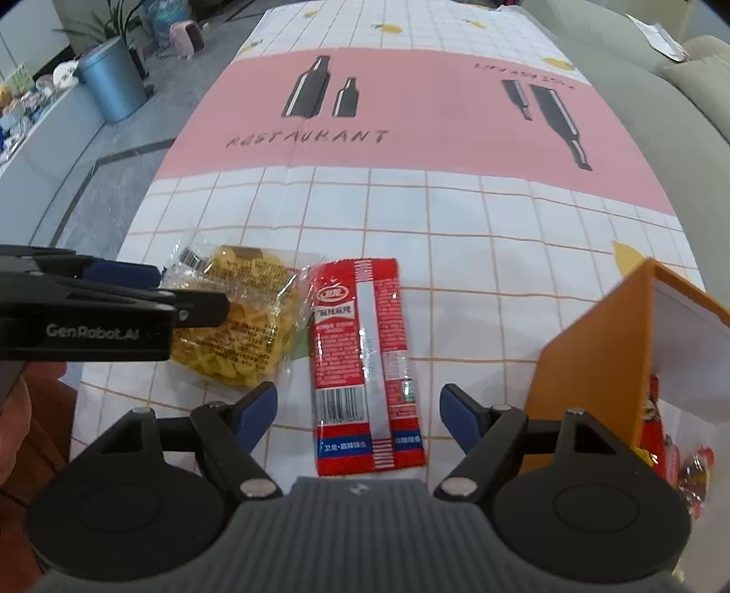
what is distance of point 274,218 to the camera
26 cm
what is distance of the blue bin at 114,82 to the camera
97 cm
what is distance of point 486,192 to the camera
27 cm
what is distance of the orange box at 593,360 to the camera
13 cm
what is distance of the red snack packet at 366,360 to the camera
20 cm
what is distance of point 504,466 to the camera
7 cm
